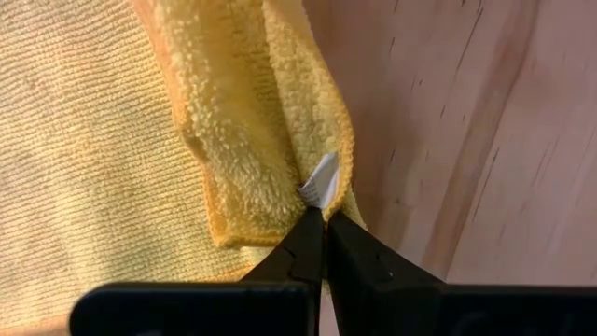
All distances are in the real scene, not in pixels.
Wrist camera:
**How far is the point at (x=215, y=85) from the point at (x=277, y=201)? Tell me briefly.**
Close to 3.9 cm.

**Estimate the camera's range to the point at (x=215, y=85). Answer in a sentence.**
It's roughly 8.7 cm from the lens.

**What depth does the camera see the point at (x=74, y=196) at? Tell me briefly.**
9.8 cm or so.

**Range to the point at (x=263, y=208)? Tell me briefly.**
Somewhere near 9.4 cm.

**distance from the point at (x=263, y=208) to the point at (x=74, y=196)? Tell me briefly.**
Somewhere around 6.3 cm.

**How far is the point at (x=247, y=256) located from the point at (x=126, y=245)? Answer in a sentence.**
I'd say 4.1 cm.

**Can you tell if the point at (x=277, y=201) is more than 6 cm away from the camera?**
yes

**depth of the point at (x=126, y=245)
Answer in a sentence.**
The point at (x=126, y=245) sits about 10.1 cm away.

